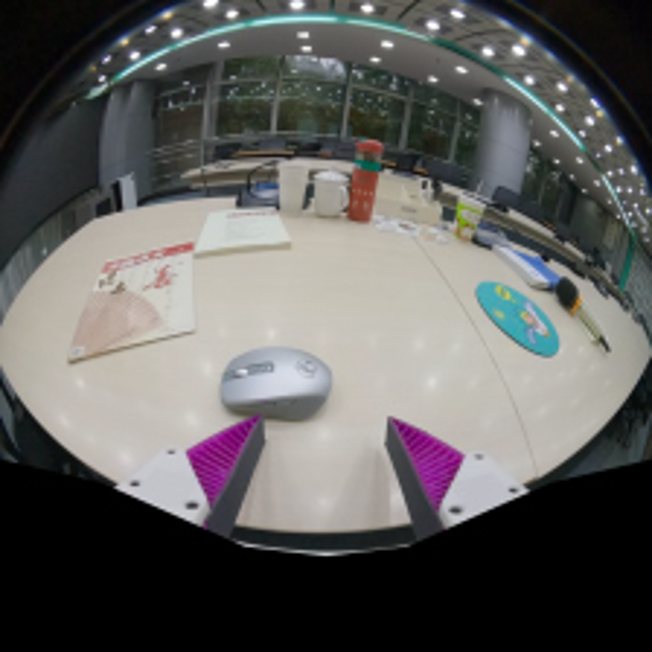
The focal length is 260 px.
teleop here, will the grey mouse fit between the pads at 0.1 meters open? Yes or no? yes
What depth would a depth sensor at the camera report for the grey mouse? approx. 0.198 meters
